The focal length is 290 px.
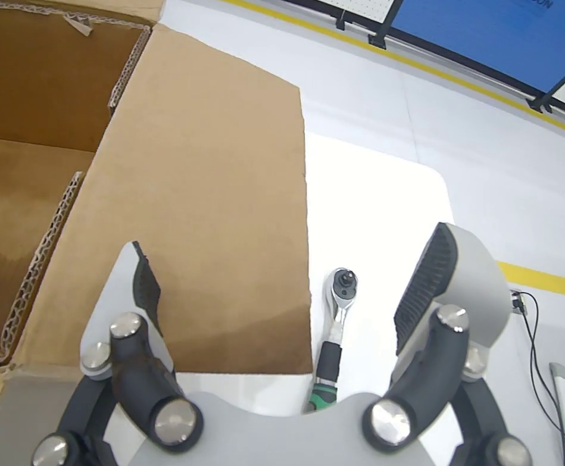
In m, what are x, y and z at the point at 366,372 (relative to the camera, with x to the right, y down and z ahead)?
(0.081, 0.139, 0.284)

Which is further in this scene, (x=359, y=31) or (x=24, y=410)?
(x=359, y=31)

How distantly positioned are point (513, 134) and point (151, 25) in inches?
94.04

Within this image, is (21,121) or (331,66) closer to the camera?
(21,121)

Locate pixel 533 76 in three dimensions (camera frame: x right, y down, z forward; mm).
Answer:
(1986, -1225, 1984)

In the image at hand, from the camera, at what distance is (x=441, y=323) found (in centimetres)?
7.1

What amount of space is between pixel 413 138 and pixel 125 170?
1.674 m

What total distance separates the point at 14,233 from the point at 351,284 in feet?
1.066

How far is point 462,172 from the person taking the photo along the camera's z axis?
4.892 ft

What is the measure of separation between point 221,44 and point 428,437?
1.853m

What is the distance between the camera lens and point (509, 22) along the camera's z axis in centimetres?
171.0

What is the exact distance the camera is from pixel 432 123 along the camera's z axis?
1653mm

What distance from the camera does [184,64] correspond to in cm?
20.1

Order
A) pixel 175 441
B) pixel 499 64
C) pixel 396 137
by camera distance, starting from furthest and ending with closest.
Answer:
1. pixel 499 64
2. pixel 396 137
3. pixel 175 441

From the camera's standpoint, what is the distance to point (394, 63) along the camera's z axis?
1.888 m

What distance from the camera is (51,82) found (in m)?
0.235

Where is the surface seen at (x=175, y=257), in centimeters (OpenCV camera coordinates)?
(-5.1, 1.3, 14.1)

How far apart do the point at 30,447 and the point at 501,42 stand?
2.864 metres

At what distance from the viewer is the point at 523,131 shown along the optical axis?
1.865m

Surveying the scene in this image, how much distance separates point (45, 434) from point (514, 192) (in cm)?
202.1

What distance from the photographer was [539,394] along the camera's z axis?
99.0 centimetres

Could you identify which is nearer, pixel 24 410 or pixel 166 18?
pixel 24 410

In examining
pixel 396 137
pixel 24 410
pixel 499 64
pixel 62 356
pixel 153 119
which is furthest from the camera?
pixel 499 64
